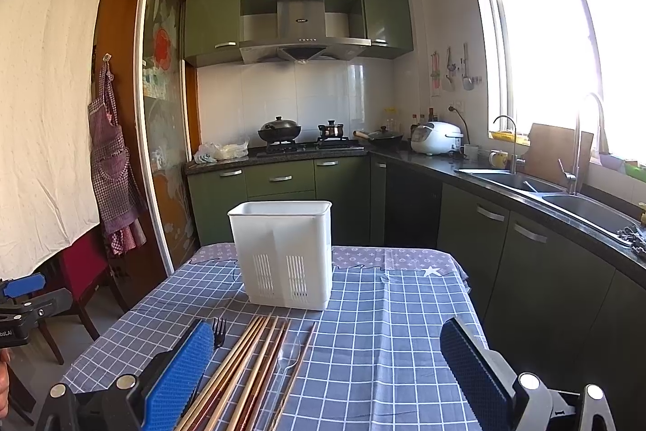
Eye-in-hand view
**narrower than 10 inches, the white slotted utensil holder?**
yes

**Any idea how far the black fork seen at column 219, row 332 is from the grey-blue checked cloth seen at column 394, row 355 (inches)?**
approx. 9.8 inches

**Which one is closer to the lens, the grey-blue checked cloth or the white slotted utensil holder, in this image?**
the grey-blue checked cloth

